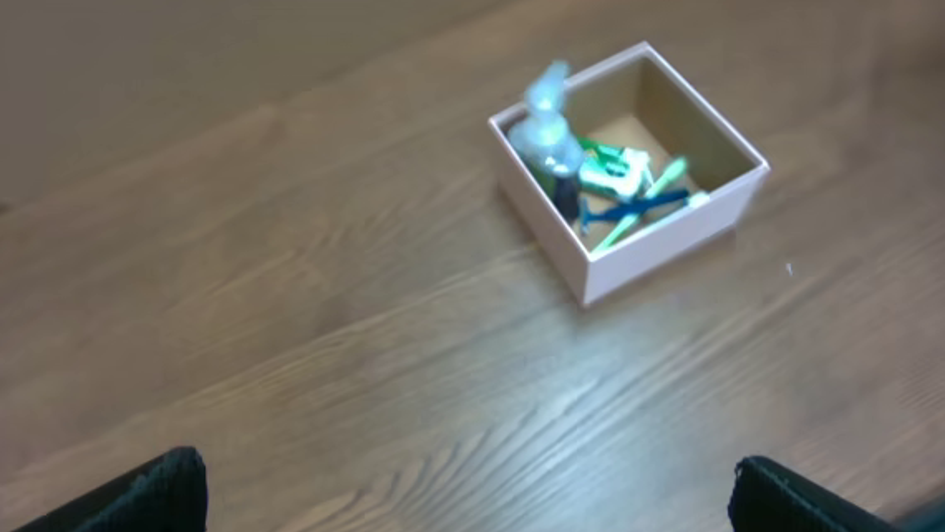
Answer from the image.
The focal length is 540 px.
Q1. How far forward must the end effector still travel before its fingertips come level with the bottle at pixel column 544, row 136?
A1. ~424 millimeters

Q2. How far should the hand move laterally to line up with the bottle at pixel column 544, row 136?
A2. right by 63 millimeters

